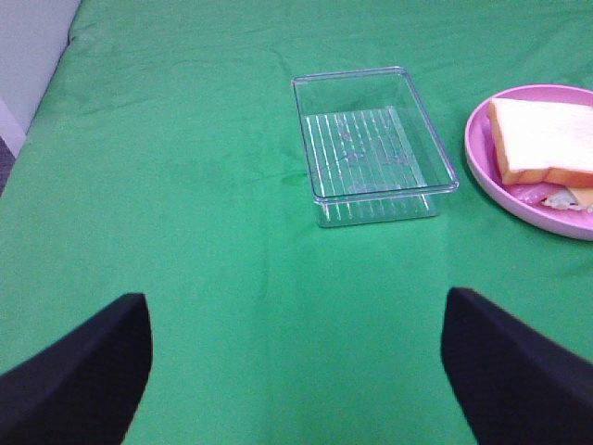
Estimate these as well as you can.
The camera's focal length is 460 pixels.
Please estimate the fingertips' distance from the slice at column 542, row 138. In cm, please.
41.3 cm.
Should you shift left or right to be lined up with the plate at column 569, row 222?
I'd say right.
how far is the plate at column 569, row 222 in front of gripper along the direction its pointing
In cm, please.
Approx. 27.0 cm.
